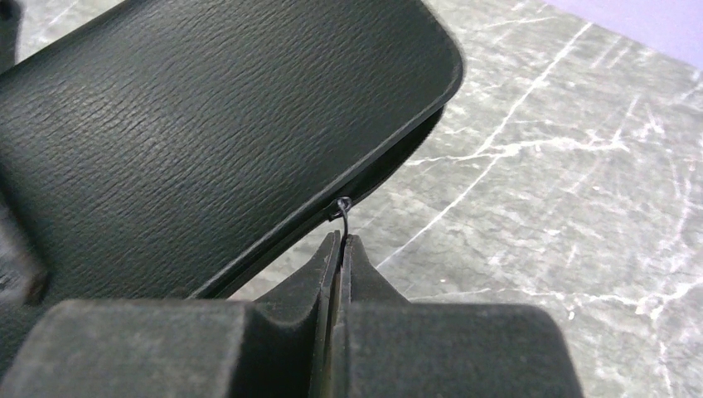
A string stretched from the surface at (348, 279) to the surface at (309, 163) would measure 5.0 cm.
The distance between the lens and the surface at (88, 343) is 3.1 cm.
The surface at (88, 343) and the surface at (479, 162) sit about 40.8 cm from each other.
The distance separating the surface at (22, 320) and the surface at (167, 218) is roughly 5.6 cm.
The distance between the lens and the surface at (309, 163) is 12.8 cm.
